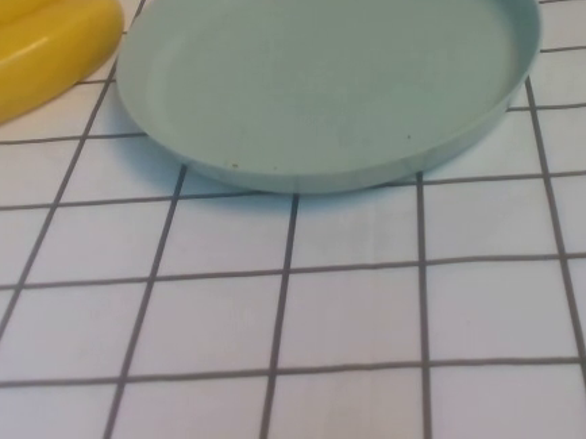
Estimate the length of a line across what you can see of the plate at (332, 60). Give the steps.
Actual size: about 18.8 cm
Edges: (119, 92), (539, 28)
Apparent size = sqrt((539 - 119)^2 + (92 - 28)^2) = 425 px
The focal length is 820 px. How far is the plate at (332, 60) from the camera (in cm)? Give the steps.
Distance = focal length * actual size / apparent size = 820 * 18.8 / 425 = 36.3 cm
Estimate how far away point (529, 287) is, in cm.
27.8
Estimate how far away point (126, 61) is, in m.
0.38
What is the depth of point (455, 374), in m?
0.26
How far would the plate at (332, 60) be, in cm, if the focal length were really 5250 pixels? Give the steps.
Distance = focal length * actual size / apparent size = 5250 * 18.8 / 425 = 232.2 cm
